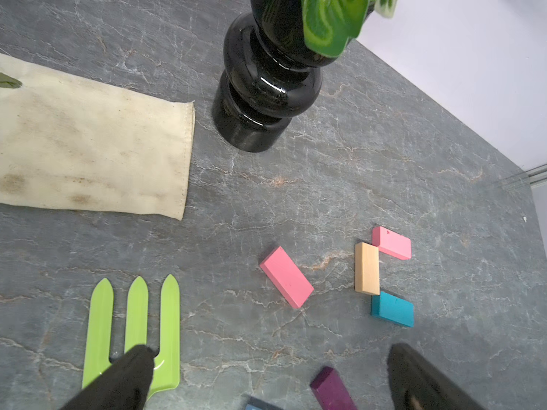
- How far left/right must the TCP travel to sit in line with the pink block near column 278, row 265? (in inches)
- 0.6 inches to the right, more or less.
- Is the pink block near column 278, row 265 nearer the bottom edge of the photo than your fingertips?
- No.
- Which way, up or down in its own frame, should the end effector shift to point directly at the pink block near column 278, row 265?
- For pointing at the pink block near column 278, row 265, the required vertical shift in the gripper's own frame is down.
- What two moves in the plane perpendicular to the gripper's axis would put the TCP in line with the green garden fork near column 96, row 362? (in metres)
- It's 0.131 metres to the left and 0.094 metres down.
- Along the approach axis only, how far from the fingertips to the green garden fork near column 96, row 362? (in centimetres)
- 6.2 centimetres.
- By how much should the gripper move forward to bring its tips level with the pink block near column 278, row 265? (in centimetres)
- Close to 15.5 centimetres.
